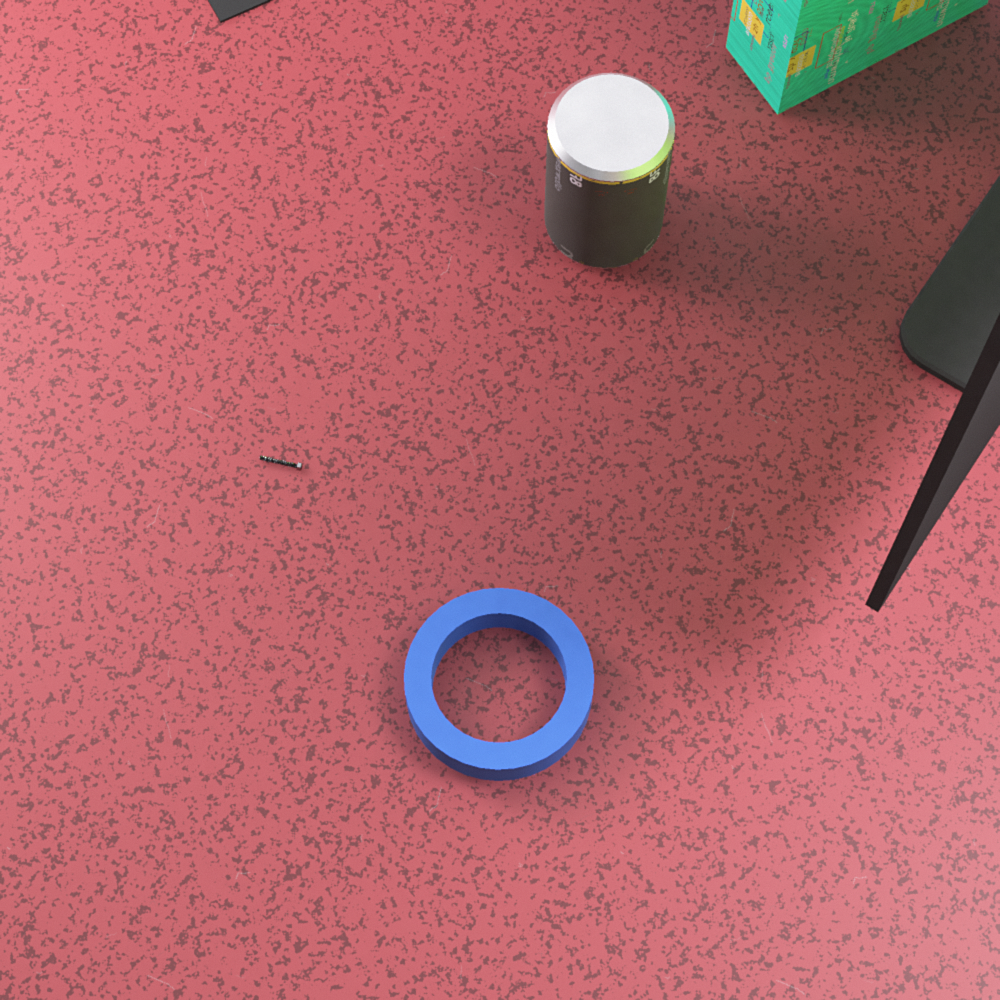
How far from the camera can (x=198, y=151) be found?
1.342 m

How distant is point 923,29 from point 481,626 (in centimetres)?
49.6

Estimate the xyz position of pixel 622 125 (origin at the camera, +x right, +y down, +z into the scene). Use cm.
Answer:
(7.1, -21.6, 122.0)

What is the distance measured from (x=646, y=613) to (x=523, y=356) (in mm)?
180

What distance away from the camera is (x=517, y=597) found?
3.931 feet

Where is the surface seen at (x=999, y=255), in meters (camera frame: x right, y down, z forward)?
(0.308, -0.151, 1.300)

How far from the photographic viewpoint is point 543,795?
1.178 m

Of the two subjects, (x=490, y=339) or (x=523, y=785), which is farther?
(x=490, y=339)

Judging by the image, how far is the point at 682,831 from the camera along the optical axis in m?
1.170

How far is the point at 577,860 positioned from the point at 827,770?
0.492 feet

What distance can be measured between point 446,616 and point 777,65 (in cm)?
41.1

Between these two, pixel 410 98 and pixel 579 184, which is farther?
pixel 410 98

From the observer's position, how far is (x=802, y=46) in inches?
50.78

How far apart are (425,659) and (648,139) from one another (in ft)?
1.066

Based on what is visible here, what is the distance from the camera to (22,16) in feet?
4.533

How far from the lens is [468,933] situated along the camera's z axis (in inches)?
45.20

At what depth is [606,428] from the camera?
1.266m

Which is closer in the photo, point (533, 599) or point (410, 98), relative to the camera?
point (533, 599)

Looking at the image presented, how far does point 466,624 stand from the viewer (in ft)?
3.931

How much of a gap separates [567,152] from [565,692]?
0.309m

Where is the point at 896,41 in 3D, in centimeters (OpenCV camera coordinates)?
(25.5, -29.5, 135.6)
